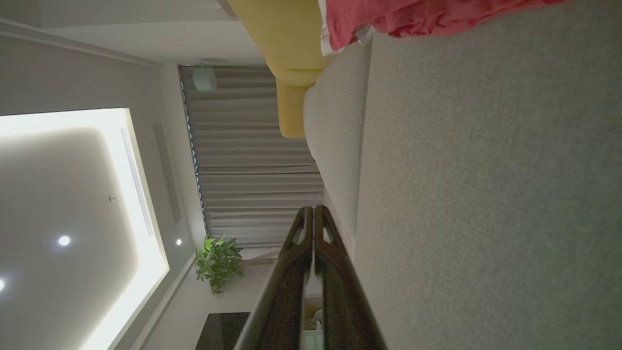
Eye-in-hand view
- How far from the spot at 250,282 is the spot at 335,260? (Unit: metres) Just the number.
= 3.79
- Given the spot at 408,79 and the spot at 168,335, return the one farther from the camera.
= spot at 168,335
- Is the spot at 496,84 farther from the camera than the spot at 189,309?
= No
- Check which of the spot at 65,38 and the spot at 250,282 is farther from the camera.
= spot at 250,282
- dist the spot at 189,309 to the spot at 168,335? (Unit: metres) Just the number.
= 0.39
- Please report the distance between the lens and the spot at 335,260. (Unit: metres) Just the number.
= 0.07
